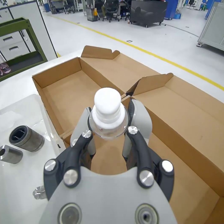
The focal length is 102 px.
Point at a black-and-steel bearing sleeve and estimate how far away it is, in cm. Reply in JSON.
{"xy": [27, 137], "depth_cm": 24.0}
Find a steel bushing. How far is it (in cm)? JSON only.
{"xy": [8, 154], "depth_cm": 23.7}
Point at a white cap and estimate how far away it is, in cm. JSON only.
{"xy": [107, 110], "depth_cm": 7.3}
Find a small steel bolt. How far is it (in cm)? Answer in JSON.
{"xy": [38, 192], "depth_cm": 19.3}
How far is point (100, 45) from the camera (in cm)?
216.1
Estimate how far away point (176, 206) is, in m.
0.197
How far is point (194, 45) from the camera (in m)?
2.185
